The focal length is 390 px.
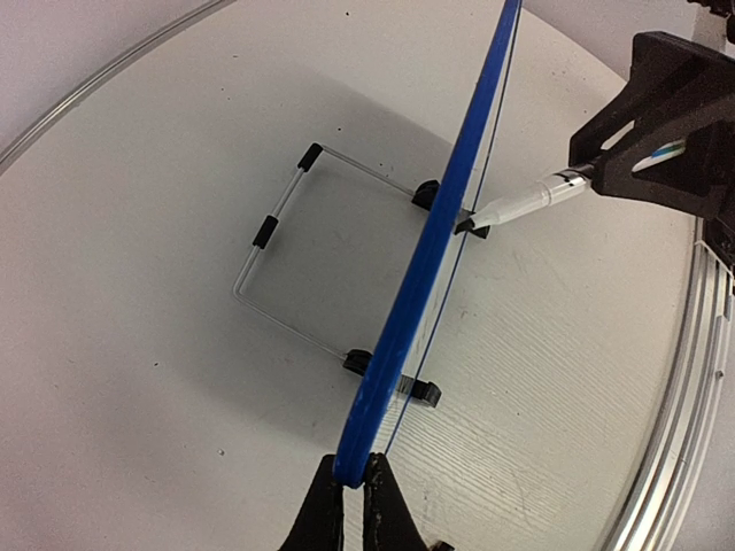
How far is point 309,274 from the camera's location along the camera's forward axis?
30.8 centimetres

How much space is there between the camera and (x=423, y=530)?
24.7 centimetres

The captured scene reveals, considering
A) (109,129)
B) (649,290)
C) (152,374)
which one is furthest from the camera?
(649,290)

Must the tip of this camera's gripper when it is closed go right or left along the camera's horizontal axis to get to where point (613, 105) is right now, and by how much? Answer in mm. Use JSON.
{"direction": "right", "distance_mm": 99}

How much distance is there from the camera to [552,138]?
0.416m

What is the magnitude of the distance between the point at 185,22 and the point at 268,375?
1.523 ft

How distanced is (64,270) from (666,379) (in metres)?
0.606

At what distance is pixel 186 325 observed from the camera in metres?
0.279

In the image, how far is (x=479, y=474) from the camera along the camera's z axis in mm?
268

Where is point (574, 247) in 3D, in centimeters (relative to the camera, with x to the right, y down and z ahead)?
(22.4, -2.2, 36.1)

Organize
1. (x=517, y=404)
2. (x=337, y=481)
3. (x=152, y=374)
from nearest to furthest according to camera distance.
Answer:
(x=337, y=481) → (x=152, y=374) → (x=517, y=404)

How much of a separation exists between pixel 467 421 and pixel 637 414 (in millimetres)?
197

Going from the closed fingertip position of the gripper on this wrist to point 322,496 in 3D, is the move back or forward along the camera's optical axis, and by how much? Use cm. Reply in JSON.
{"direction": "back", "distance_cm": 2.3}

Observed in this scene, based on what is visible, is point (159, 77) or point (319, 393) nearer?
point (319, 393)

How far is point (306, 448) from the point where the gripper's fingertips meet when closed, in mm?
187

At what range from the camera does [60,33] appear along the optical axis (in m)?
0.306

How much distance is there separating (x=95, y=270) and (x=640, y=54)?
15.73 inches

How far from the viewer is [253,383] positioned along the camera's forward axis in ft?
0.889

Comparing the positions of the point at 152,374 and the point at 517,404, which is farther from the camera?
the point at 517,404

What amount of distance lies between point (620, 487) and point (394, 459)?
0.766 ft

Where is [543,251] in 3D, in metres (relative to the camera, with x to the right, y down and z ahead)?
(0.181, -0.016, 0.351)

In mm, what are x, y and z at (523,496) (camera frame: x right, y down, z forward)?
(136, 187, 264)

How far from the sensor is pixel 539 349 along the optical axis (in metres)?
0.314

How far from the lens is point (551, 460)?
0.913 feet

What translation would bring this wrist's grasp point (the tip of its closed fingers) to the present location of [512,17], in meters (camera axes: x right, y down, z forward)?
(0.063, -0.155, 0.036)

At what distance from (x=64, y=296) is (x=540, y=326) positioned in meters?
0.417
